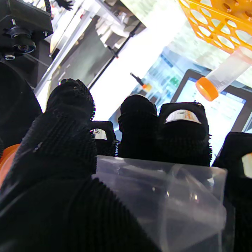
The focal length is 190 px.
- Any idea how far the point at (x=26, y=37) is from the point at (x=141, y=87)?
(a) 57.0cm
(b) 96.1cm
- b
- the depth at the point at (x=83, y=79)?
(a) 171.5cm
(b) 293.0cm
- a
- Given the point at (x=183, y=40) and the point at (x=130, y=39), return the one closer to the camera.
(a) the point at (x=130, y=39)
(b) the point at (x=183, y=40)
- b
